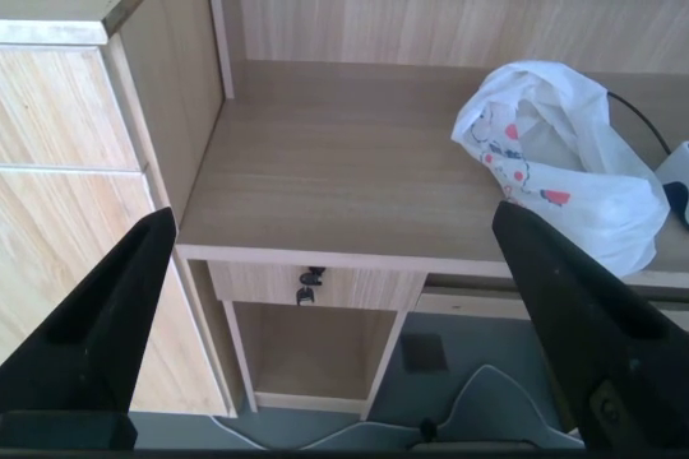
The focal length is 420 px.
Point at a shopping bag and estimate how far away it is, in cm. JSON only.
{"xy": [560, 152], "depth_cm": 59.4}
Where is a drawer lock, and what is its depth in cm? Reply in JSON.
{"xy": [306, 291], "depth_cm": 54.2}
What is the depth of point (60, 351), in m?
0.079
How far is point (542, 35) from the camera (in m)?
0.685
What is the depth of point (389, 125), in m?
0.639
